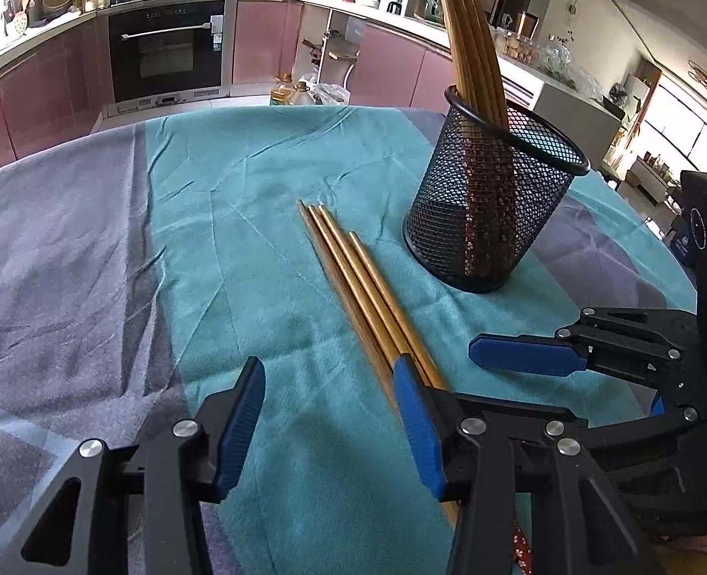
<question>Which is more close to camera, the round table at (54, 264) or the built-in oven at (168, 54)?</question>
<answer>the round table</answer>
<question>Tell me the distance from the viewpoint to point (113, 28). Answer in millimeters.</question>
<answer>1164 millimeters</answer>
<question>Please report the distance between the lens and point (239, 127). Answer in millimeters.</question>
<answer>245 millimeters</answer>
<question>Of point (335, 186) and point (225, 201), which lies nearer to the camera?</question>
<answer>point (225, 201)</answer>
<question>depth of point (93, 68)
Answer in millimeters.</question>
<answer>1247 millimeters</answer>
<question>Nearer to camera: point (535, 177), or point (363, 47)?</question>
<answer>point (535, 177)</answer>
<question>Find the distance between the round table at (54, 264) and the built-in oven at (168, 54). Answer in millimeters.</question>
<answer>2263 millimeters</answer>
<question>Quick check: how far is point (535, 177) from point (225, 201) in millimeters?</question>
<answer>177 millimeters</answer>
